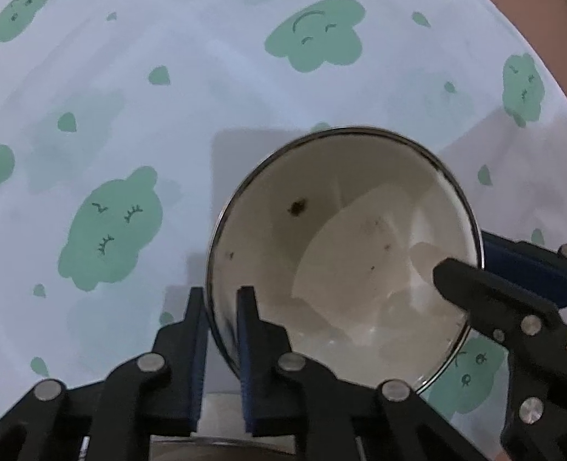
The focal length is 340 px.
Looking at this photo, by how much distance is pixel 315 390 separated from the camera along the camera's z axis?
0.071 metres

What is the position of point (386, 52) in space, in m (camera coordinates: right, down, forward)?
(0.064, -0.100, 0.169)

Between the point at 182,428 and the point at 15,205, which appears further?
the point at 15,205

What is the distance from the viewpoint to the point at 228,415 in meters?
0.151

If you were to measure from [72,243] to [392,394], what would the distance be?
0.517 feet

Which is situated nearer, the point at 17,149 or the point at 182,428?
the point at 182,428

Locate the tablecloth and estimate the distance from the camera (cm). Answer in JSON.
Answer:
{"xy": [176, 56], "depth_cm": 15.5}

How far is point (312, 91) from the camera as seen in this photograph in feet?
0.535

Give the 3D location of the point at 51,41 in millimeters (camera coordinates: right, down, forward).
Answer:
(-139, -118, 146)

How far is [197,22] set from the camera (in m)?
0.157

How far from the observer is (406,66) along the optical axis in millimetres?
170

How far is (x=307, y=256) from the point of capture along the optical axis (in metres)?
0.156

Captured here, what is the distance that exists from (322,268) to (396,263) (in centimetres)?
3.6

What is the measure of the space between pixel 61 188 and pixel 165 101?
7.3cm

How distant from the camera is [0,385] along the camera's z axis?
5.36 inches

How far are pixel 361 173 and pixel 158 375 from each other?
11.0 centimetres

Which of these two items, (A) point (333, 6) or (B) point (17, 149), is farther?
(A) point (333, 6)

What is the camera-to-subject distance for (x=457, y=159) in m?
0.170
